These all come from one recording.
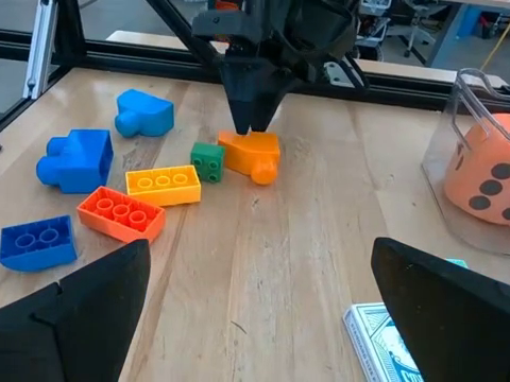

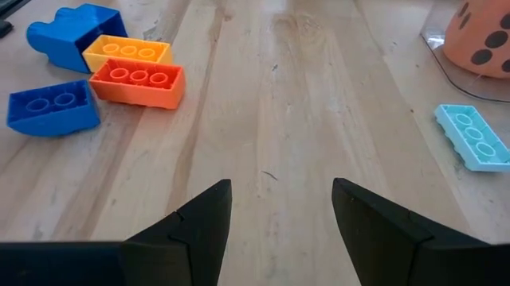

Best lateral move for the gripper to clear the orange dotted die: left.
